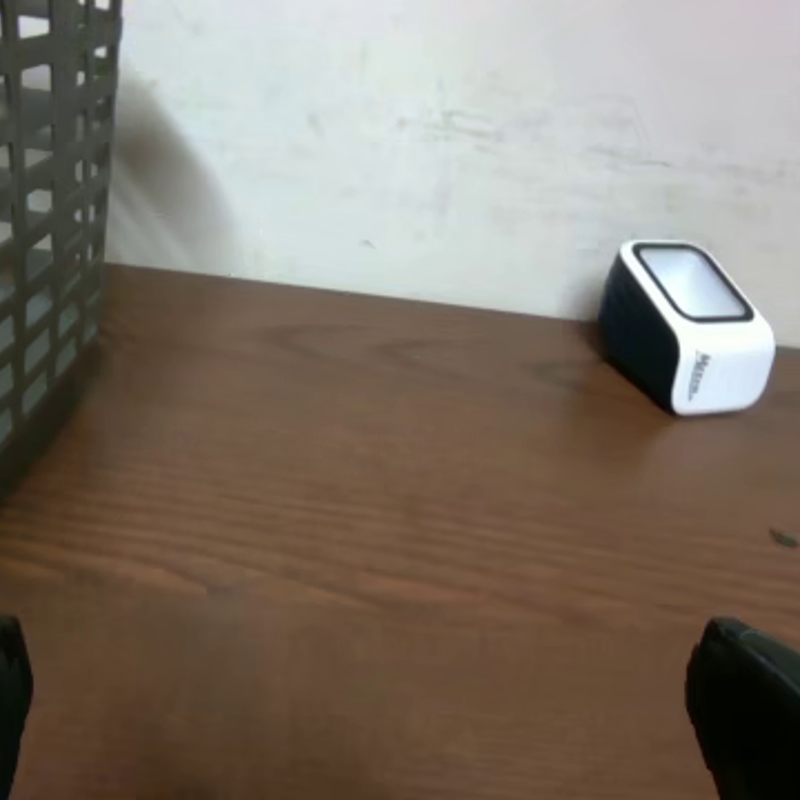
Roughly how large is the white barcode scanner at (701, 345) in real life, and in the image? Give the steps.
Physical span ≈ 13.8 cm
Edges: (612, 269), (761, 396)
Span in pixels = √((761 − 612)² + (396 − 269)²) = 196 px
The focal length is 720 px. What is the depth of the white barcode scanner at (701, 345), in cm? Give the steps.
Depth = focal length × physical span ÷ span in pixels = 720 × 13.8 ÷ 196 = 50.7 cm
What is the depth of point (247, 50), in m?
0.52
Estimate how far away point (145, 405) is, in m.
0.44
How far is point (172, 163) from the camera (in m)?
0.57
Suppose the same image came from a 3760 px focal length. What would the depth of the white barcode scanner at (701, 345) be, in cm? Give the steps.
Depth = focal length × physical span ÷ span in pixels = 3760 × 13.8 ÷ 196 = 264.7 cm
